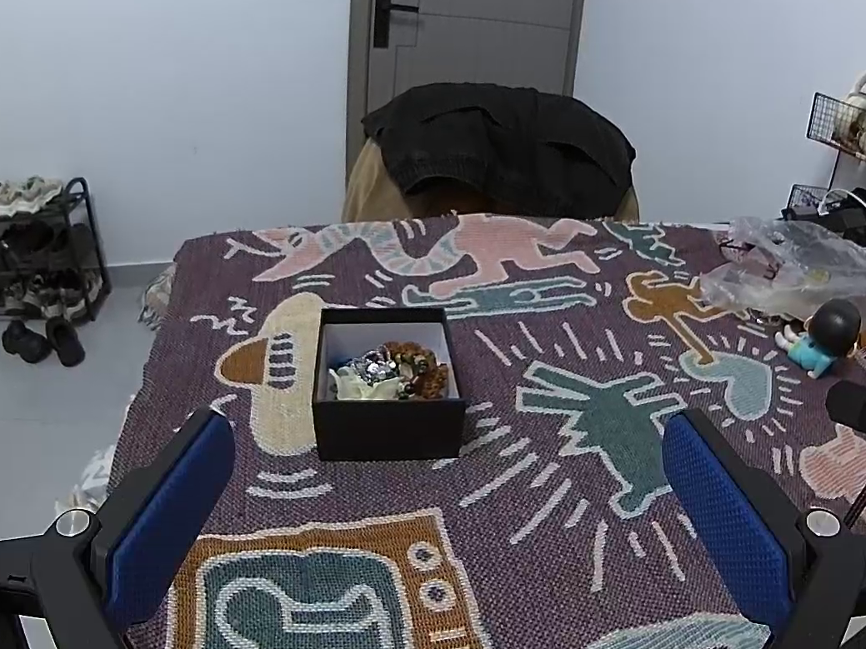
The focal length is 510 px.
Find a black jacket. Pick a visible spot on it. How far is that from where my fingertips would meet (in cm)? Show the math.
Where the fingertips would meet: at (444, 396), depth ~ 13.1 cm
Black jacket: at (540, 155), depth ~ 87.5 cm
Ahead = object depth - fingertip depth = 87.5 - 13.1 = 74.4 cm
Right of the fingertips ~ 16.7 cm
Down from the fingertips ~ -22.3 cm
Straight-line distance = sqrt(ahead**2 + right**2 + down**2) = sqrt(74.4**2 + 16.7**2 + (-22.3)**2) = 79.4 cm
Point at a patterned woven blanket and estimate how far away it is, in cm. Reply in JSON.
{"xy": [517, 602], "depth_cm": 25.5}
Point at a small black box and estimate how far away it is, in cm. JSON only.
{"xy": [350, 430], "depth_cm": 33.3}
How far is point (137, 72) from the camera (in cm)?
148.6
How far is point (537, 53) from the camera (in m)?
1.862
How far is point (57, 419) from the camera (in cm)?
116.2
